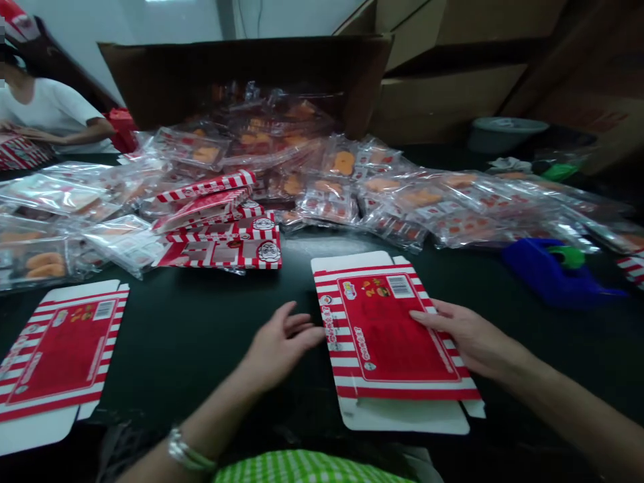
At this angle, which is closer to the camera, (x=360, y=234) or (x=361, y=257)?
(x=361, y=257)

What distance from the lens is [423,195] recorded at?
23.27 inches

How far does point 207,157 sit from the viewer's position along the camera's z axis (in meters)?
0.515

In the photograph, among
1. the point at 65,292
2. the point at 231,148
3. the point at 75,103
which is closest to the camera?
the point at 65,292

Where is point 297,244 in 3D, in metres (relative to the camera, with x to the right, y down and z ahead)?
(-0.058, 0.010, 0.482)

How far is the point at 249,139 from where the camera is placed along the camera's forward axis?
56.8 centimetres

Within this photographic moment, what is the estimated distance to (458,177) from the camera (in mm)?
630

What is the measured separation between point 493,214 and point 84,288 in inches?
33.97

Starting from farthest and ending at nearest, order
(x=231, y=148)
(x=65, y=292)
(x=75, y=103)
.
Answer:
(x=75, y=103), (x=231, y=148), (x=65, y=292)

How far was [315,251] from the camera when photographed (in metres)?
0.472

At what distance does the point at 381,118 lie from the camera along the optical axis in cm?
110.9

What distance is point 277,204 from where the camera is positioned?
59.2cm

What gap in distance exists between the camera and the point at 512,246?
1.684ft

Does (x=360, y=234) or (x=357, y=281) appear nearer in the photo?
(x=357, y=281)

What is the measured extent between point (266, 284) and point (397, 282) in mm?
226

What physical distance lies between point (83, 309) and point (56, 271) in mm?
134

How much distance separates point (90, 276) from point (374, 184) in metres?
0.709

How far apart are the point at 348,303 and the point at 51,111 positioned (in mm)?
1530

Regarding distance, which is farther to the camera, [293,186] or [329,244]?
[293,186]

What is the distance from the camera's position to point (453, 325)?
296 mm

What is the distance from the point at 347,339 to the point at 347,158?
0.567m

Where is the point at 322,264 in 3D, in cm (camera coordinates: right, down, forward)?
(-0.2, 5.3, 37.3)

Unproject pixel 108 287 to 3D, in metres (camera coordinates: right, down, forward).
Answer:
(-0.404, 0.119, 0.320)
